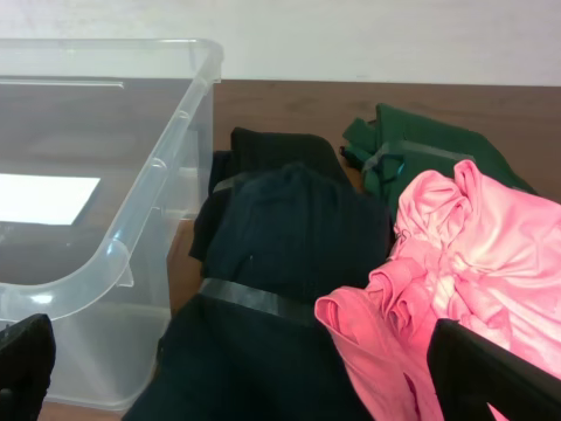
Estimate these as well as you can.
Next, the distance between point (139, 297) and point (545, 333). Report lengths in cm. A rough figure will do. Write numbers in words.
twenty-two centimetres
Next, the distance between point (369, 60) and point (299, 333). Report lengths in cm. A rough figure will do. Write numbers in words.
forty-seven centimetres
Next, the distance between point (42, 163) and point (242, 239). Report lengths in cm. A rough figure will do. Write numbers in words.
twenty-eight centimetres
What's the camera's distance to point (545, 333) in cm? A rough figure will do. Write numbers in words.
twenty-two centimetres
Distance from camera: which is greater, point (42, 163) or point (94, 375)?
point (42, 163)
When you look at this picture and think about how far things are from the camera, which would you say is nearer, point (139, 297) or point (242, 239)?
point (139, 297)
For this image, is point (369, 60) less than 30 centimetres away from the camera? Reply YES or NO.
NO
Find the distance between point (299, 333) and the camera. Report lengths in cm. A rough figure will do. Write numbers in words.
twenty-two centimetres
